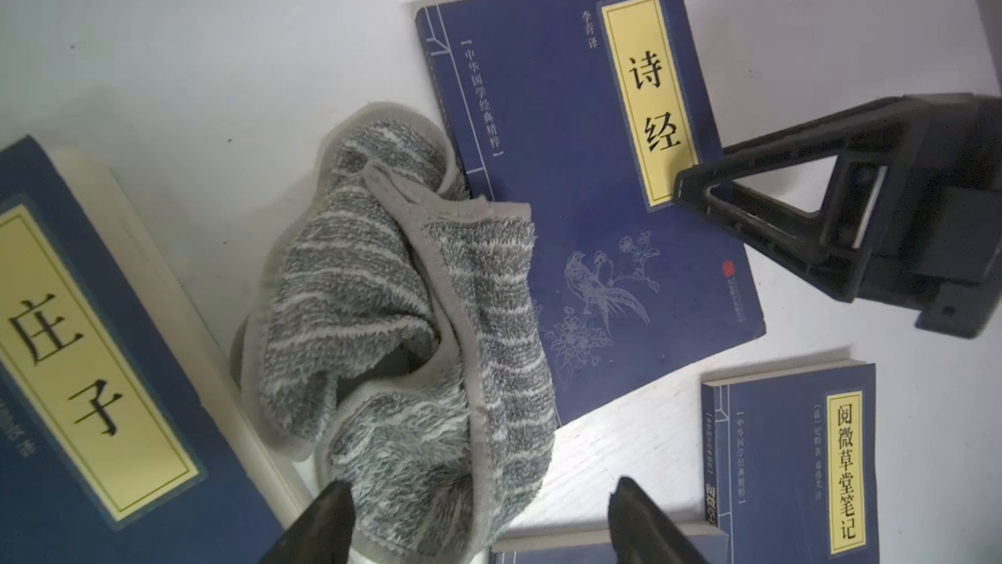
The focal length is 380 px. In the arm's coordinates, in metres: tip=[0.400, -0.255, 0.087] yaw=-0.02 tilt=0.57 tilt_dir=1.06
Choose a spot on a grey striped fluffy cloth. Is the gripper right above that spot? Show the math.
Grey striped fluffy cloth: pixel (395, 374)
Going straight down, the gripper lands at: (451, 435)
Gap right in the image ≈ -0.019 m
Gap up in the image ≈ 0.022 m
Image right, in the arm's axes = (cos(yaw), sin(yaw)) = (cos(-0.02), sin(-0.02)) = (1.000, -0.020)
Image up, in the arm's axes = (-sin(yaw), cos(yaw)) = (0.020, 1.000)
Move = gap right × image right + gap up × image up = -0.019 × (1.000, -0.020) + 0.022 × (0.020, 1.000) = (-0.019, 0.022) m
Target = tip + move = (0.400, -0.255) + (-0.019, 0.022) = (0.381, -0.233) m
Length of the move = √((-0.019)² + 0.022²) = 0.029 m
Lined up (within 0.02 m)? 0.029 ≥ 0.02, so no
